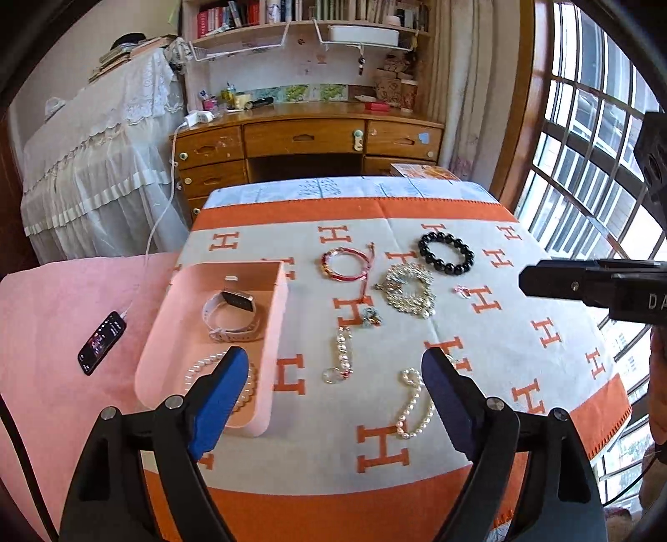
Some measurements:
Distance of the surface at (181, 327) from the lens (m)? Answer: Somewhere near 0.259 metres.
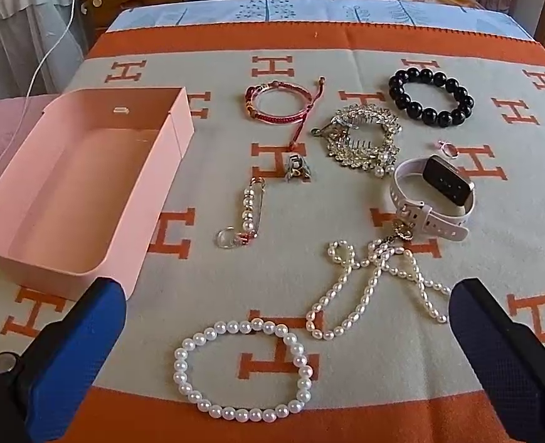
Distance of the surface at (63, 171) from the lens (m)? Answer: Somewhere near 0.309 metres.
